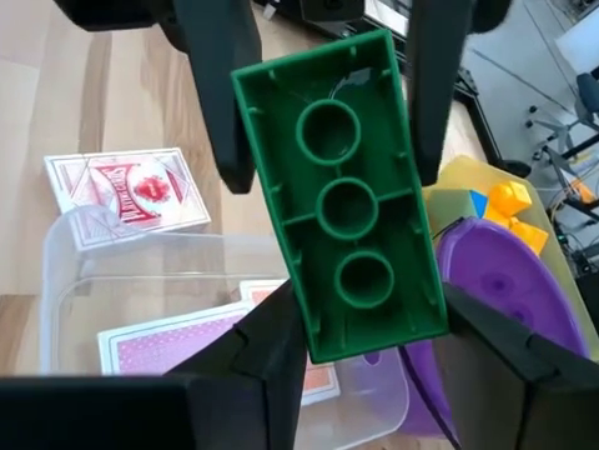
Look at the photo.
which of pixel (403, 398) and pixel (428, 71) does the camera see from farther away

pixel (403, 398)

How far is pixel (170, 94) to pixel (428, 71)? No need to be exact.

33 centimetres

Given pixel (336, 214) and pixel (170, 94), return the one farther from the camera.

pixel (170, 94)

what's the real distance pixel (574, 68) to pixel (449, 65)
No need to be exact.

571 centimetres

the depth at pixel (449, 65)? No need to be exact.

8 centimetres

